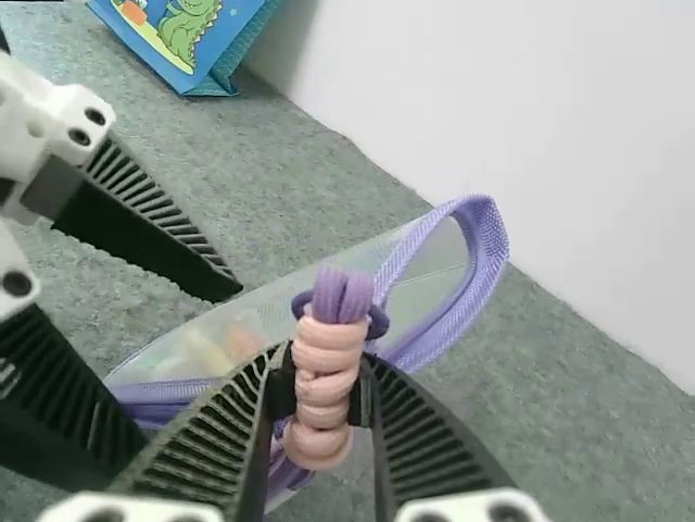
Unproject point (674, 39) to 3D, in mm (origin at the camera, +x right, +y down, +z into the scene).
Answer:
(251, -176, 387)

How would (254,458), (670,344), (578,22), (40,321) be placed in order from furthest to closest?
(670,344)
(578,22)
(40,321)
(254,458)

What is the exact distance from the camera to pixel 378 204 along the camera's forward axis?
0.516 m

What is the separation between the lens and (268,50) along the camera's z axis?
2.000ft

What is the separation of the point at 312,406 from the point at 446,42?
1.530ft

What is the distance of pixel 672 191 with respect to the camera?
424 mm

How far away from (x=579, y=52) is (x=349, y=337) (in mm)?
428

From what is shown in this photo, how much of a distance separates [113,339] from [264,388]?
9.25 inches

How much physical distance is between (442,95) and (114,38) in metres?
0.391

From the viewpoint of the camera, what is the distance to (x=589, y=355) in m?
0.458

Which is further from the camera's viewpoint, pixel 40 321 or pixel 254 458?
pixel 40 321

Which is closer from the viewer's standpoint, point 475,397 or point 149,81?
point 475,397

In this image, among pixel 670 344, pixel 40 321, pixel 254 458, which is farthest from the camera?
pixel 670 344

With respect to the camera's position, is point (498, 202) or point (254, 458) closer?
point (254, 458)

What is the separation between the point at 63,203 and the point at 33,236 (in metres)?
0.250

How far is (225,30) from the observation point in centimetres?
51.4

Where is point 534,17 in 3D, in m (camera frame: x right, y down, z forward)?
(0.157, -0.218, 0.439)

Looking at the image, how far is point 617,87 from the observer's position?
0.421 metres

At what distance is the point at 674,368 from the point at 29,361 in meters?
0.529

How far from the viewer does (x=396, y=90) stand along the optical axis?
1.754ft

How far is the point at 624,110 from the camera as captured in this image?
42.4 cm

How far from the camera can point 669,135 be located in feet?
1.350

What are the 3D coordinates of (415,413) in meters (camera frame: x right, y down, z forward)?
(0.011, 0.030, 0.097)
